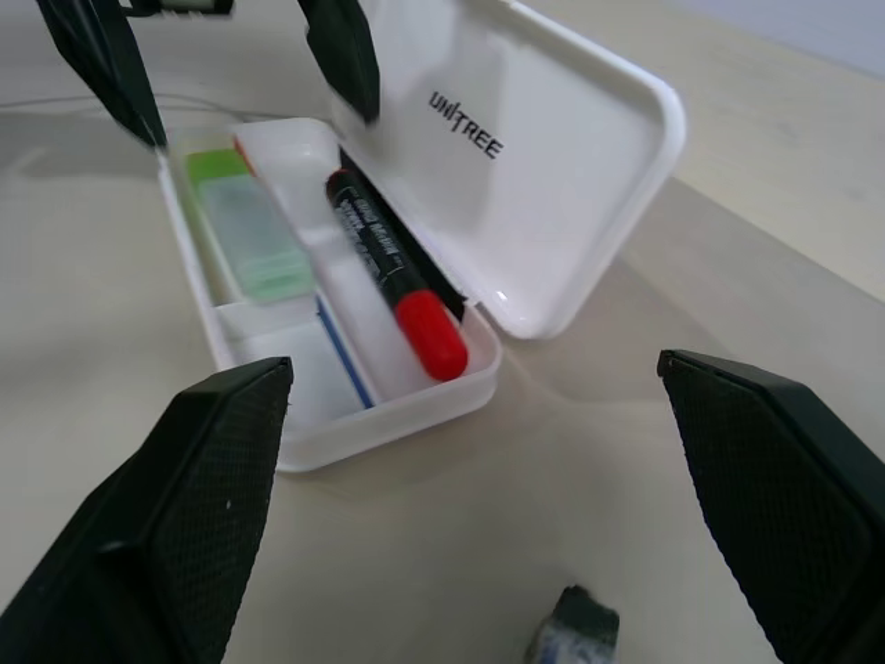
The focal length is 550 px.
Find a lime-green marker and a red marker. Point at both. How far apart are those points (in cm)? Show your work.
Lime-green marker: pixel (266, 256), depth: about 20.4 cm
Red marker: pixel (425, 324), depth: about 18.5 cm
Offset across the image: about 6.5 cm
Depth offset = 20.4 - 18.5 = 1.9 cm
Total distance = sqrt(offset across the image^2 + depth offset^2) = sqrt(6.5^2 + 1.9^2) = 6.8 cm
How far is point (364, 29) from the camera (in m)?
0.19
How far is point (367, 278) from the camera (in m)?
0.22
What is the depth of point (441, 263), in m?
0.21
